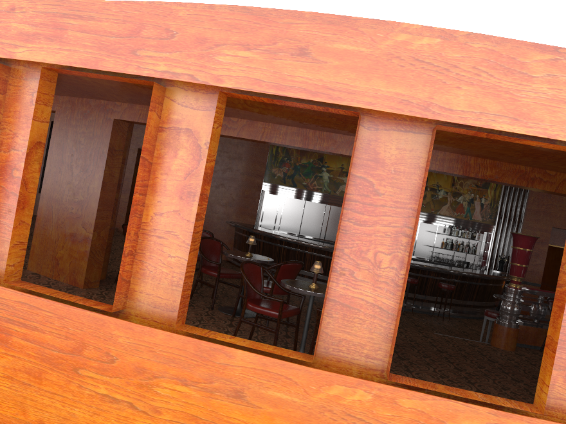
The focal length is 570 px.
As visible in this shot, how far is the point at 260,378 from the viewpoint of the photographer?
3.23 m

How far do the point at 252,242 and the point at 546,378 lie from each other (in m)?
4.30

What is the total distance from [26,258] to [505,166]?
632 centimetres

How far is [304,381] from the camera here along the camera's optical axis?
3.18 metres

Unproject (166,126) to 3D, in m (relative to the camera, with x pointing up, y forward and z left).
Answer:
(0.54, 3.60, 0.74)

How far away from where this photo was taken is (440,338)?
7.86 m

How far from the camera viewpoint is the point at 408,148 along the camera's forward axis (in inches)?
130

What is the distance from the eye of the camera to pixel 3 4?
375 cm

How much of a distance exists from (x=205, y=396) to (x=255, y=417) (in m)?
0.31

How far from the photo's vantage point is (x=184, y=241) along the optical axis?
11.7ft

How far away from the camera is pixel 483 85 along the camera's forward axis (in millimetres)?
3056

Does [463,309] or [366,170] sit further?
[463,309]

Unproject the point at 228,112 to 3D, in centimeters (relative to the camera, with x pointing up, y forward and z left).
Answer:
(101, 574, 56)

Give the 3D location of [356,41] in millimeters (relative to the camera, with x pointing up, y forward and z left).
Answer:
(942, 3144, -406)

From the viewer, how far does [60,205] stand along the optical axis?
275 inches

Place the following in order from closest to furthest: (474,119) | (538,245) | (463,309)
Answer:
(474,119) → (463,309) → (538,245)

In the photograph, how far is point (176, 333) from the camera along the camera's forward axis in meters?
3.56

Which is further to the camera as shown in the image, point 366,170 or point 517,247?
point 517,247

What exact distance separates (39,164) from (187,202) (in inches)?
44.0

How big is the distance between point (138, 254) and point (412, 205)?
5.68ft

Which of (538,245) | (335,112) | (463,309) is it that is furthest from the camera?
(538,245)

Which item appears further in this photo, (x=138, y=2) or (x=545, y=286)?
(x=545, y=286)

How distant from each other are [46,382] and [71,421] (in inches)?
11.3
